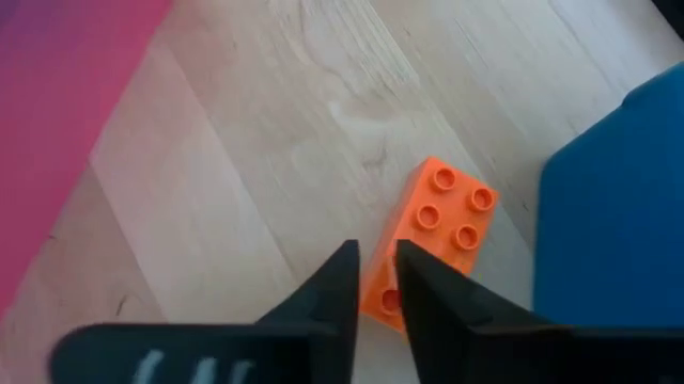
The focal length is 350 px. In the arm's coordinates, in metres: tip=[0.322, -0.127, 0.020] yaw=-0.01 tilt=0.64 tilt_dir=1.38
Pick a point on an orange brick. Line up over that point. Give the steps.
Orange brick: pixel (437, 244)
Where the gripper would land: (369, 256)
Gap right in the picture ≈ 0.023 m
Gap up in the picture ≈ 0.004 m
Picture right, in the arm's axes = (cos(yaw), sin(yaw)) = (cos(-0.01), sin(-0.01)) = (1.000, -0.010)
Picture up, in the arm's axes = (-sin(yaw), cos(yaw)) = (0.010, 1.000)
Move = gap right × picture right + gap up × picture up = 0.023 × (1.000, -0.010) + 0.004 × (0.010, 1.000) = (0.023, 0.004) m
Goal = tip + move = (0.322, -0.127) + (0.023, 0.004) = (0.345, -0.123) m
Distance to move = √(0.023² + 0.004²) = 0.023 m
Lined up before the move (within 0.02 m)? 0.023 ≥ 0.02, so no
